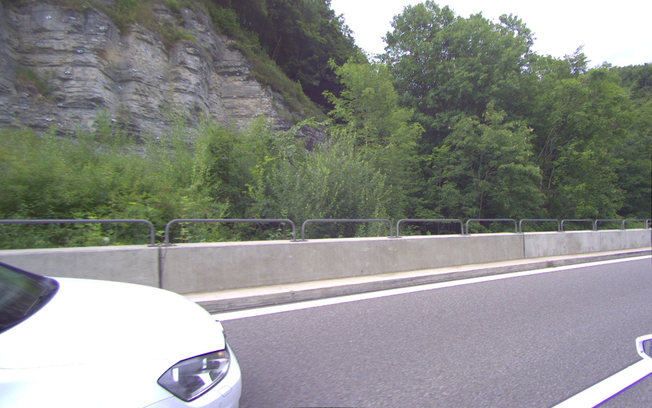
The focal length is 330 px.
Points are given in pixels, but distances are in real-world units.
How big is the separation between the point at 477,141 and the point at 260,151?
1758 centimetres

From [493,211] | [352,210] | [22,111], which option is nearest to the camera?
[352,210]

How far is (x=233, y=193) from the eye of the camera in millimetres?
13606

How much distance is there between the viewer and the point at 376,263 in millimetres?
7029

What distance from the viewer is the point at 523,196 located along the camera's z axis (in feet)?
68.0

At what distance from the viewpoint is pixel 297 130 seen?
49.6 feet

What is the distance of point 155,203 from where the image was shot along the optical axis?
8615 mm

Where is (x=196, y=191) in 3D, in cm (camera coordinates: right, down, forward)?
(-439, -46, 1113)

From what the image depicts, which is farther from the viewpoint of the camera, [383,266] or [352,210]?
[352,210]

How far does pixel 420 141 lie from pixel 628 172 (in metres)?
23.7

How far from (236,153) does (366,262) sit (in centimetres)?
823

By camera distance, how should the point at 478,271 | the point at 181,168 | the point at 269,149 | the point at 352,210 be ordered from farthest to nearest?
the point at 269,149 > the point at 181,168 > the point at 352,210 > the point at 478,271

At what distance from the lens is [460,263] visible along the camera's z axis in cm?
817

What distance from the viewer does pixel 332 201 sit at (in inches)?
433

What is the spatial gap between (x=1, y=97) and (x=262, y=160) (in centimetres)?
2012

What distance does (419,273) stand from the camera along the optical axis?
6.86 meters

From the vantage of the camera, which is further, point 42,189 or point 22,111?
point 22,111

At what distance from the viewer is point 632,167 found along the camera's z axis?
33783 mm

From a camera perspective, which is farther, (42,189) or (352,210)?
(352,210)

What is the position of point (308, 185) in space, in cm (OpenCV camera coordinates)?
(-67, -65, 1096)

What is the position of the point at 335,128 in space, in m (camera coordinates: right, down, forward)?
(0.22, -2.35, 10.50)

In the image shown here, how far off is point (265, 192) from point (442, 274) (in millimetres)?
8264

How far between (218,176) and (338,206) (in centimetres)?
581
